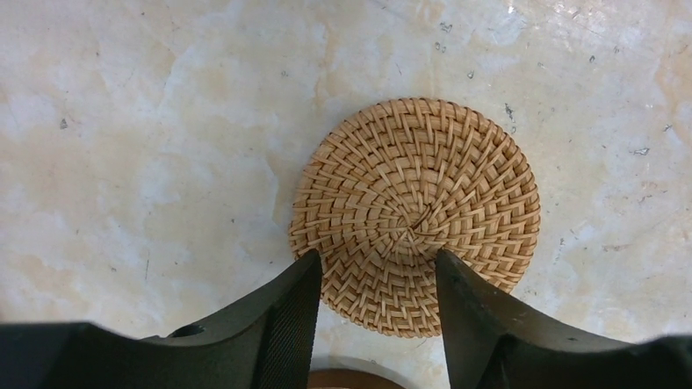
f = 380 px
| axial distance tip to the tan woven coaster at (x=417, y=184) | 1.9 cm. |
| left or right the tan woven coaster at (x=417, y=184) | Right. |
